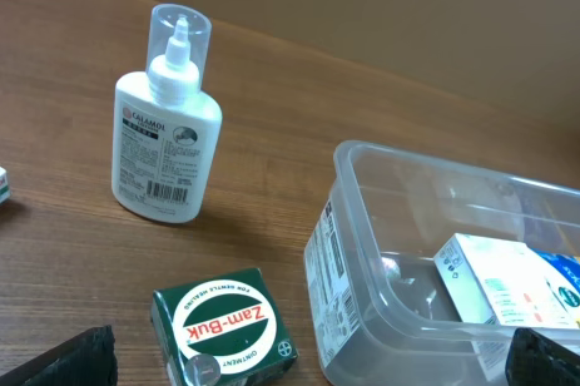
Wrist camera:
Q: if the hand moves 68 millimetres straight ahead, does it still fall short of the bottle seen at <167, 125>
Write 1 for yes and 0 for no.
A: 1
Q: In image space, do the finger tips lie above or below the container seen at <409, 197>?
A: below
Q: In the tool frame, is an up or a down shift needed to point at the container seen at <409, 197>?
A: down
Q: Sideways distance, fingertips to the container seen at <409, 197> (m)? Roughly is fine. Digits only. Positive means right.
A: +0.07
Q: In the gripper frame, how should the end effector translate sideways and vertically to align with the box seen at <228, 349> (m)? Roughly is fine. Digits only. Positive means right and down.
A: [-0.04, +0.09]
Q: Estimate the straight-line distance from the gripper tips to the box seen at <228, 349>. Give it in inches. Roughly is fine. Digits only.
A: 5
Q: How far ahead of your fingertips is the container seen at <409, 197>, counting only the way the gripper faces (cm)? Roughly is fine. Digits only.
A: 20
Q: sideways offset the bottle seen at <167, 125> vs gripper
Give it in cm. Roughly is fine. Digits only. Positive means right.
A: -8
